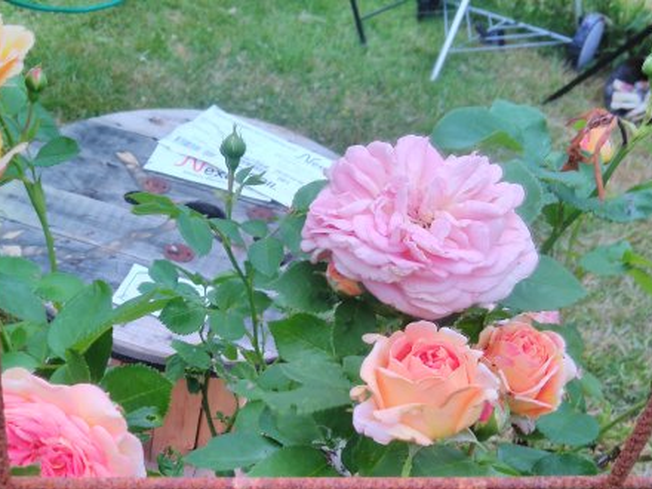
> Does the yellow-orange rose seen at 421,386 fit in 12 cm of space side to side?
Yes.
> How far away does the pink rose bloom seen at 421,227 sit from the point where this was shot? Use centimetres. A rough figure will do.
56 cm.
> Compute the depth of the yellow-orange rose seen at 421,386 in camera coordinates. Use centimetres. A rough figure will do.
51 cm.
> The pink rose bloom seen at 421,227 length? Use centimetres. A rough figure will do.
10 cm.
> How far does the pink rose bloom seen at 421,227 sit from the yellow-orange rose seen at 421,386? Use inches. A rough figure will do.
3 in.
